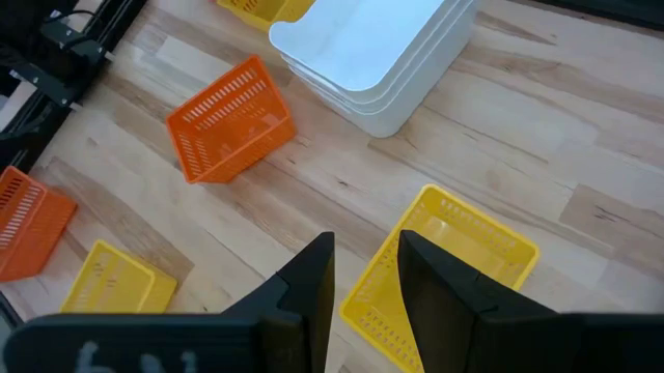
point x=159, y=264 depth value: 46.6 cm.
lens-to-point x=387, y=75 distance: 31.1 cm.
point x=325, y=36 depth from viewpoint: 40.7 cm.
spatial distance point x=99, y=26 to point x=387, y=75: 61.7 cm.
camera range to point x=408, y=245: 9.4 cm.
